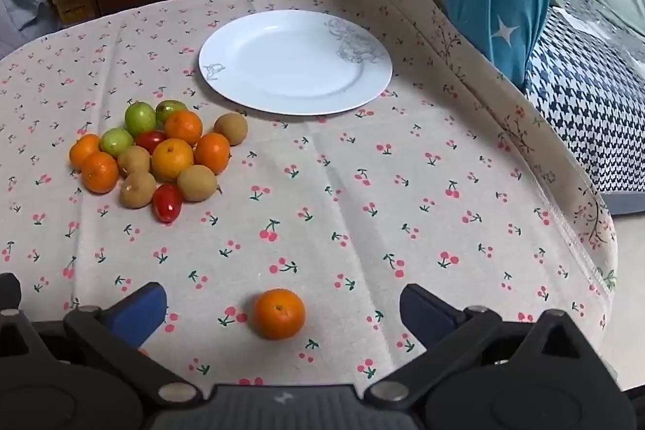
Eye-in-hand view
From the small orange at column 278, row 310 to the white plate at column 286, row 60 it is 27cm.
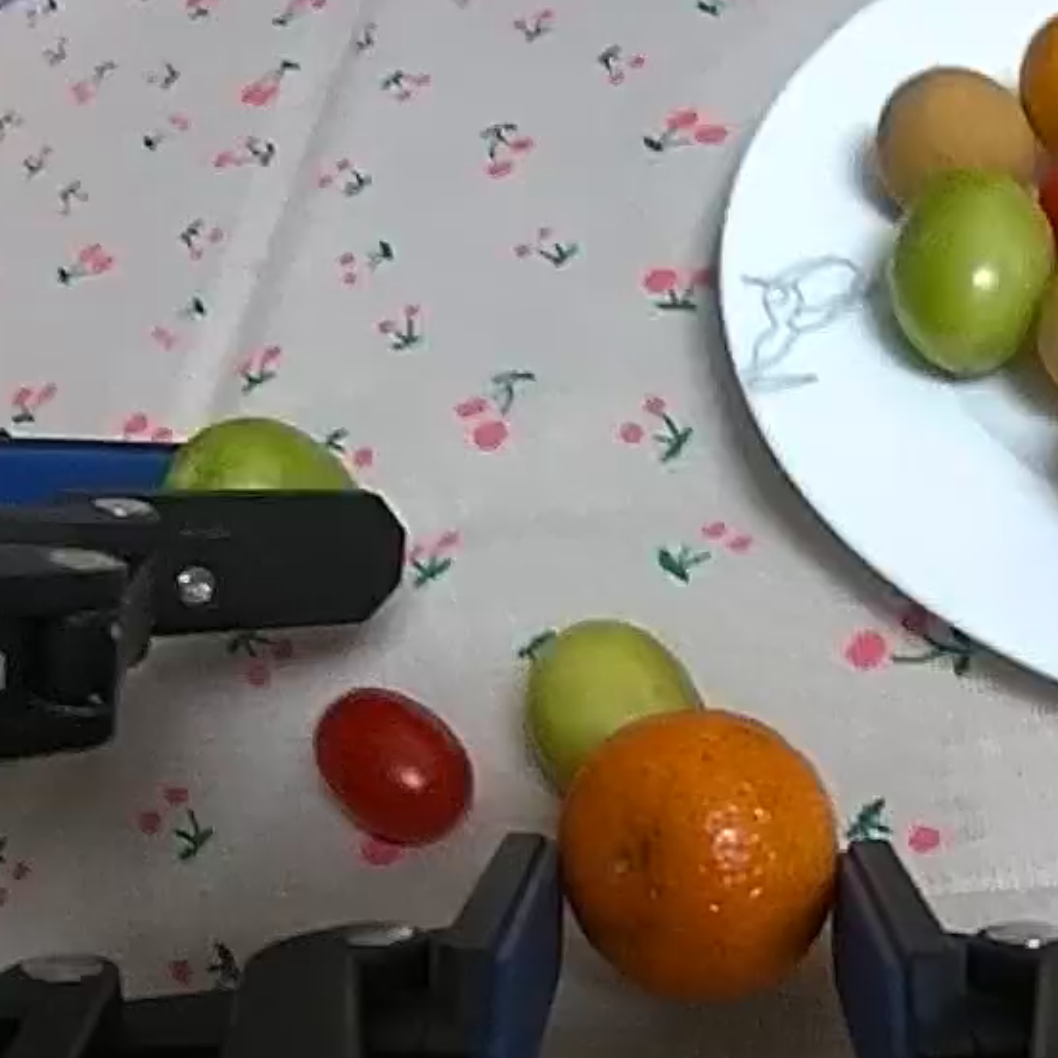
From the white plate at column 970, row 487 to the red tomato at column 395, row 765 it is 9cm.
